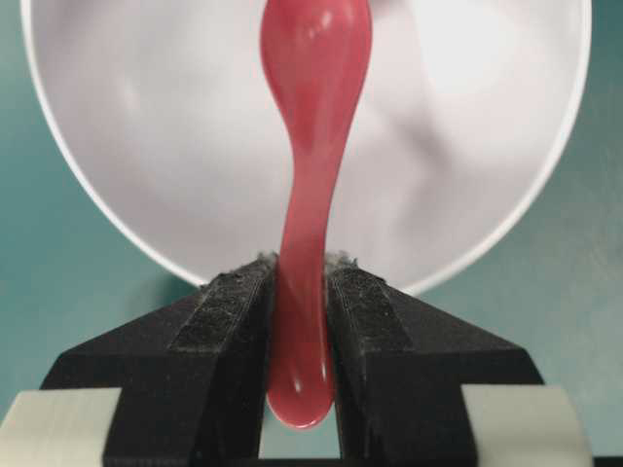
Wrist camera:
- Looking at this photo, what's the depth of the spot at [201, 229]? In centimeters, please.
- 20.9 centimetres
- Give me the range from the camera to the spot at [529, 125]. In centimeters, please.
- 17.8 centimetres
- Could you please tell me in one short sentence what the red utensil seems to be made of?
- It seems to be made of smooth, glossy plastic.
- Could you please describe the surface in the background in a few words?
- A plain teal-green surface
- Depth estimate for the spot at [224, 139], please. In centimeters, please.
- 22.4 centimetres
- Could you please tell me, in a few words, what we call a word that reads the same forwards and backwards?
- A palindrome
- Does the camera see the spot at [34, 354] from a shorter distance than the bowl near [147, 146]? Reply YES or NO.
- NO
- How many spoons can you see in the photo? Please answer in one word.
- One
